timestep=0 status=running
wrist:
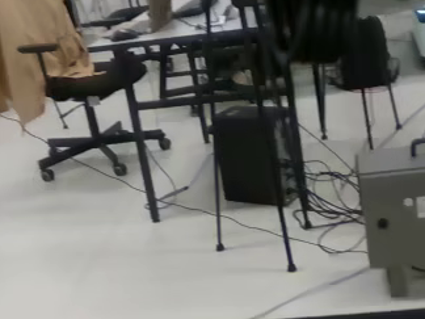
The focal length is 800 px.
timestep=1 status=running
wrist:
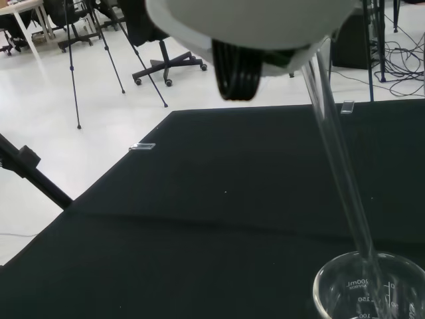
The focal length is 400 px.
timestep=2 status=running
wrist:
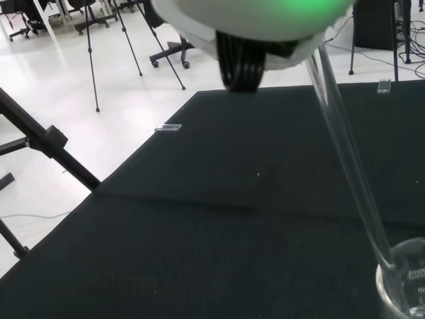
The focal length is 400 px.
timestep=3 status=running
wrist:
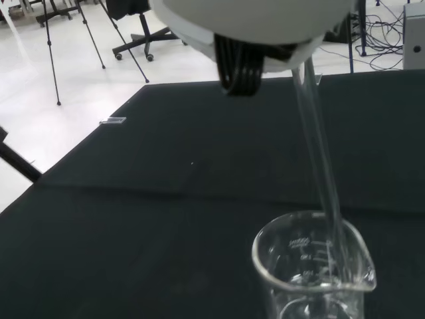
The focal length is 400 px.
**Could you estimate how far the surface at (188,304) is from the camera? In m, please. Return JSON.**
{"value_m": 0.36}

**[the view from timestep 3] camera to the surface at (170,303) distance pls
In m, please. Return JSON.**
{"value_m": 0.36}

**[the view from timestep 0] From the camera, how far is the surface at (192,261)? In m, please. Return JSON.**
{"value_m": 2.82}

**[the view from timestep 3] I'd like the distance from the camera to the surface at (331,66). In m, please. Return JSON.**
{"value_m": 2.54}

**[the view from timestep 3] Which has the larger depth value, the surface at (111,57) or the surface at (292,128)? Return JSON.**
{"value": "surface at (111,57)"}

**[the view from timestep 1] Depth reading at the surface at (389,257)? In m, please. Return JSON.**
{"value_m": 0.26}

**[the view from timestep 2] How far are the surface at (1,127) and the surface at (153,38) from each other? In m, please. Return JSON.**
{"value_m": 2.01}

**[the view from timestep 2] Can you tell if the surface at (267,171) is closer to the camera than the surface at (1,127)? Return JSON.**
{"value": true}

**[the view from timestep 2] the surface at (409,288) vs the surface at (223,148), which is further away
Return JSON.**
{"value": "surface at (223,148)"}

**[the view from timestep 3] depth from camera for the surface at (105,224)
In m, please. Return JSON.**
{"value_m": 0.47}

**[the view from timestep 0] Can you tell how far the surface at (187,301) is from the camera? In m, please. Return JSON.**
{"value_m": 2.55}

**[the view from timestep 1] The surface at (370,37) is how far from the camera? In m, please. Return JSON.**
{"value_m": 2.68}

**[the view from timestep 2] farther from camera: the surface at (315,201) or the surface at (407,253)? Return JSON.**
{"value": "surface at (315,201)"}

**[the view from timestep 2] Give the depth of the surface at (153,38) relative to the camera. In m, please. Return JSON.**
{"value_m": 4.38}

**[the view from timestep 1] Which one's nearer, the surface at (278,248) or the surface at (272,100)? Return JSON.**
{"value": "surface at (278,248)"}

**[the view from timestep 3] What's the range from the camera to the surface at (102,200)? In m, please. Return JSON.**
{"value_m": 0.51}

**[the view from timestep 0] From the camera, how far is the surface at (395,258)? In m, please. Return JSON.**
{"value_m": 2.29}

